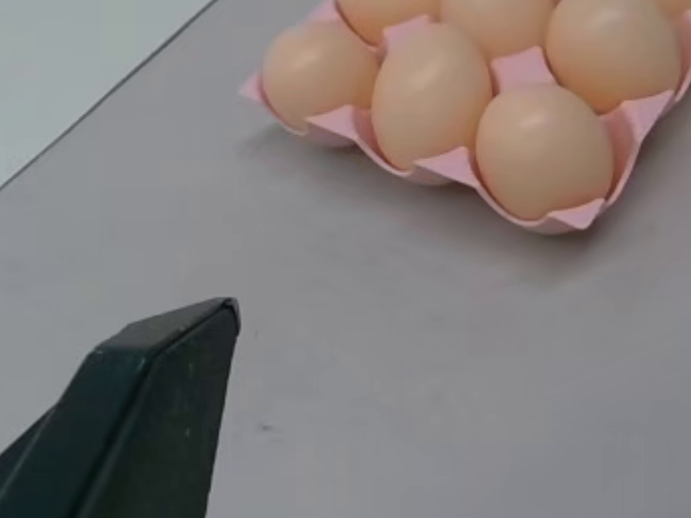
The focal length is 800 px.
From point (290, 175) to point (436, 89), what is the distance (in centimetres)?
6.6

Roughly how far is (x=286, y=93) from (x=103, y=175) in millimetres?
86

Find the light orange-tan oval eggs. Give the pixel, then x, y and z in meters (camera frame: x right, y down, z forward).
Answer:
(543, 147), at (0.055, -0.031, 0.217)

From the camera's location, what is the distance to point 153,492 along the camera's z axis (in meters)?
0.07

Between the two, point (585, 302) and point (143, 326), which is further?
point (585, 302)

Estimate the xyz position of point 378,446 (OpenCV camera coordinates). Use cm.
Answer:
(0.9, 4.9, 20.4)

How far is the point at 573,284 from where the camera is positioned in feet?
0.73

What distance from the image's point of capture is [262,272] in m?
0.25

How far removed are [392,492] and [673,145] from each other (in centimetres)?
14.7

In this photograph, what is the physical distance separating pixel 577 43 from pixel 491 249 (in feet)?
0.22

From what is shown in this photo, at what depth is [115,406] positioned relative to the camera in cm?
7.0

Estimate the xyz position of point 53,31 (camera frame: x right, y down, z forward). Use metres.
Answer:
(-0.134, -0.105, 0.380)

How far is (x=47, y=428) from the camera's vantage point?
0.07 metres

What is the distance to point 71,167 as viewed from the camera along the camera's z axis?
12.21 inches

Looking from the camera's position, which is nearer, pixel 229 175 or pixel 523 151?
pixel 523 151

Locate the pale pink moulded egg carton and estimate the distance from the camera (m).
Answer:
[633, 117], 0.224 m

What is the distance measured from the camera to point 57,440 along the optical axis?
0.07 m

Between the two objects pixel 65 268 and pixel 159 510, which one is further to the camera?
pixel 65 268

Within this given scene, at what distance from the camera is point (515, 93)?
0.23 m
